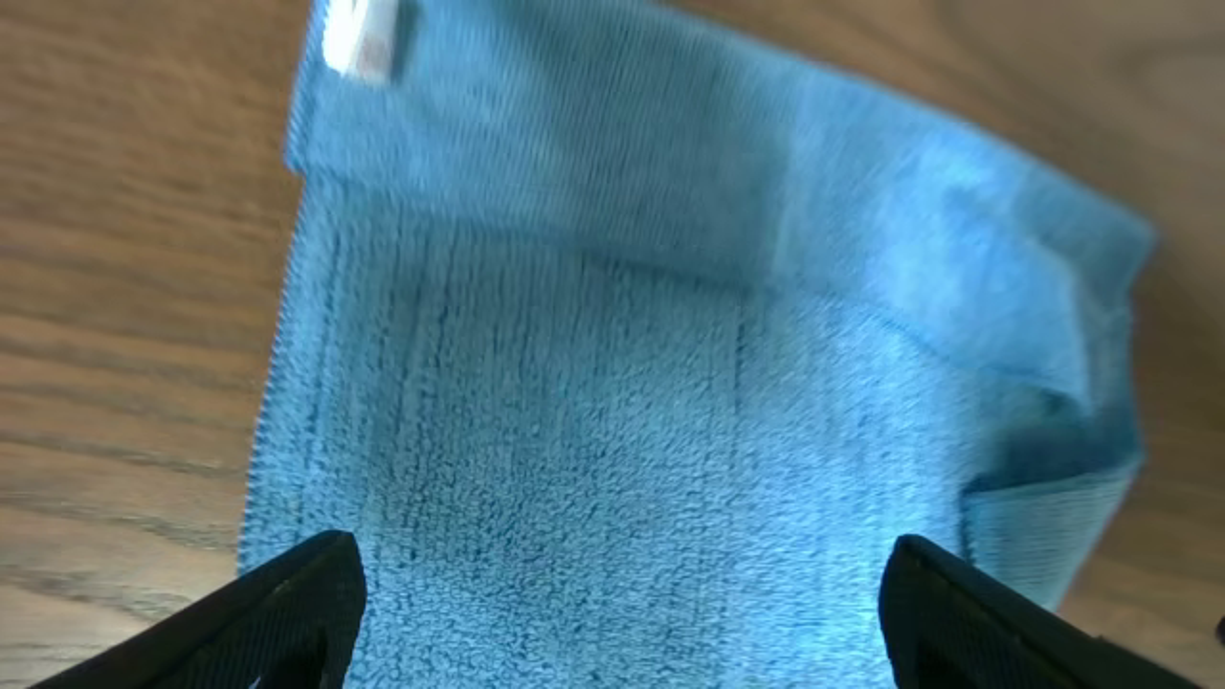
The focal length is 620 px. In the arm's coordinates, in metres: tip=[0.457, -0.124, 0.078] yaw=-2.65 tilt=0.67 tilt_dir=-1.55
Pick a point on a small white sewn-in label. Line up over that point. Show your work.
Small white sewn-in label: at (358, 29)
Going straight down, the gripper lands at: (513, 502)
Gap right in the picture ≈ -0.047 m
Gap up in the picture ≈ 0.126 m
Picture right, in the arm's axes = (cos(yaw), sin(yaw)) = (cos(-2.65), sin(-2.65)) = (-0.882, -0.472)
Picture up, in the arm's axes = (-sin(yaw), cos(yaw)) = (0.472, -0.882)
Move = gap right × picture right + gap up × picture up = -0.047 × (-0.882, -0.472) + 0.126 × (0.472, -0.882) = (0.101, -0.089) m
Target = tip + move = (0.457, -0.124) + (0.101, -0.089) = (0.558, -0.213) m
Length of the move = √(0.101² + (-0.089)²) = 0.135 m
Lined up already (within 0.02 m)? 0.135 ≥ 0.02, so no
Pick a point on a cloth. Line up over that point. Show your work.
Cloth: at (703, 332)
Going straight down, the gripper lands at: (513, 502)
Gap right in the picture ≈ 0.059 m
Gap up in the picture ≈ 0.050 m
Picture right, in the arm's axes = (cos(yaw), sin(yaw)) = (cos(-2.65), sin(-2.65)) = (-0.882, -0.472)
Picture up, in the arm's axes = (-sin(yaw), cos(yaw)) = (0.472, -0.882)
Move = gap right × picture right + gap up × picture up = 0.059 × (-0.882, -0.472) + 0.050 × (0.472, -0.882) = (-0.028, -0.072) m
Target = tip + move = (0.457, -0.124) + (-0.028, -0.072) = (0.429, -0.196) m
Length of the move = √((-0.028)² + (-0.072)²) = 0.077 m
Lined up already (within 0.02 m)? 0.077 ≥ 0.02, so no
